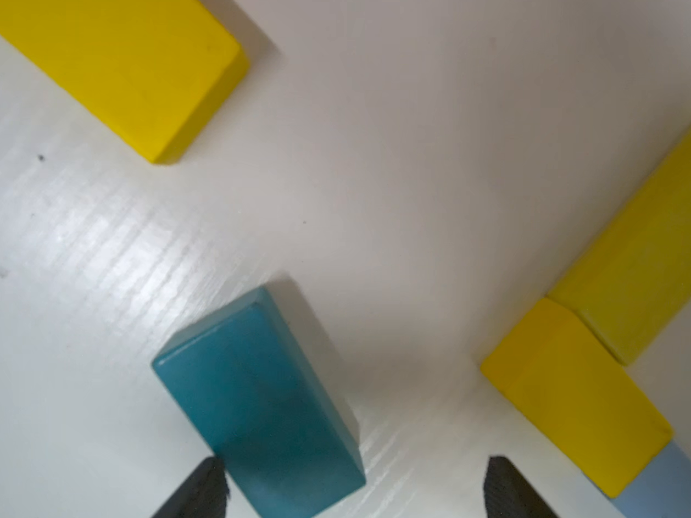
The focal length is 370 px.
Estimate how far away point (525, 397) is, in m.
0.107
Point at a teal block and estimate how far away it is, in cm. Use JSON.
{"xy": [260, 406], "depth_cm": 9.3}
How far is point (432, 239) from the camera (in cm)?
10.7
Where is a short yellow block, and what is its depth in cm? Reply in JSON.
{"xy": [573, 400], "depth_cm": 11.0}
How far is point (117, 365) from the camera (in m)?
0.098
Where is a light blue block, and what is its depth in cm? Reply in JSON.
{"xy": [675, 514], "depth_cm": 13.0}
